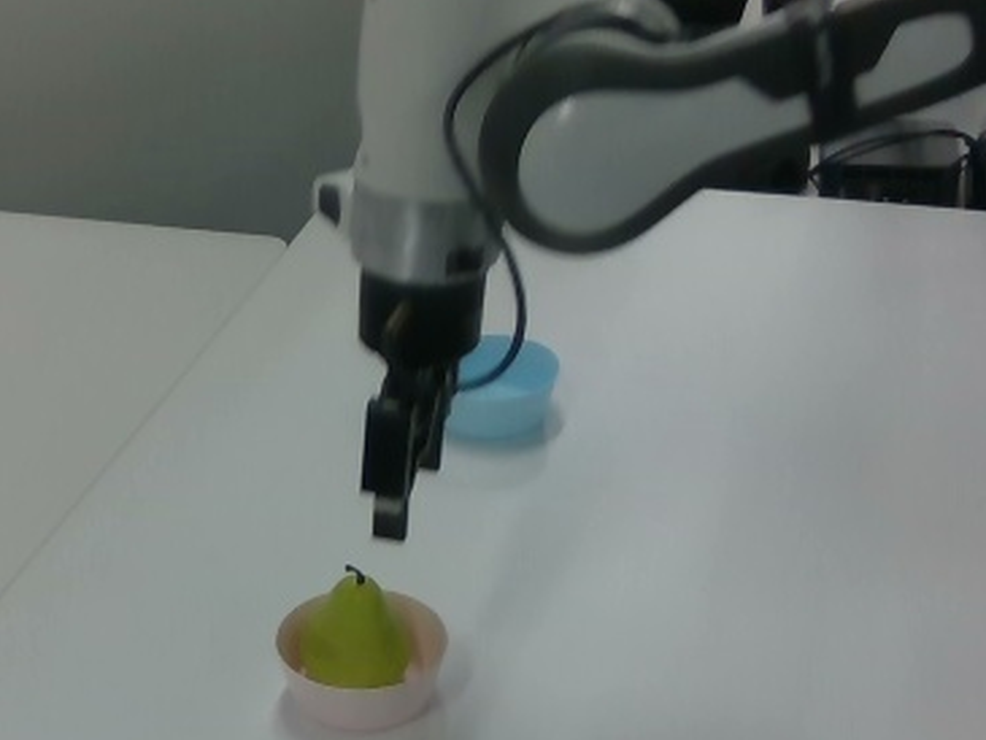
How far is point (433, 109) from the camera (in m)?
0.87
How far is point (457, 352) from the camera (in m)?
0.96
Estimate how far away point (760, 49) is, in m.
0.76
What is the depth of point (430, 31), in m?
0.85
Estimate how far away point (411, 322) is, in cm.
95.0
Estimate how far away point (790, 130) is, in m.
0.77
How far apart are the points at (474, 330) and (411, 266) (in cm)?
6.5
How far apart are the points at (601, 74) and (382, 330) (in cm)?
22.6
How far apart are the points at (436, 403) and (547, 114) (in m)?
0.24
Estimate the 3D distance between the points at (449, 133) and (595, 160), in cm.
12.3
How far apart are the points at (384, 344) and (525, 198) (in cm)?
17.6
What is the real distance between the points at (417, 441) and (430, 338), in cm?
6.6
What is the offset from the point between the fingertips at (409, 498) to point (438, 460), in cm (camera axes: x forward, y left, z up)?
2.8, -2.2, 2.7
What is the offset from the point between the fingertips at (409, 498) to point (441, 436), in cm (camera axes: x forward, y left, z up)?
1.8, -2.3, 4.2
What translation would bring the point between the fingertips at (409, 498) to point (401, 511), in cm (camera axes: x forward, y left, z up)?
-5.3, 1.0, -1.2
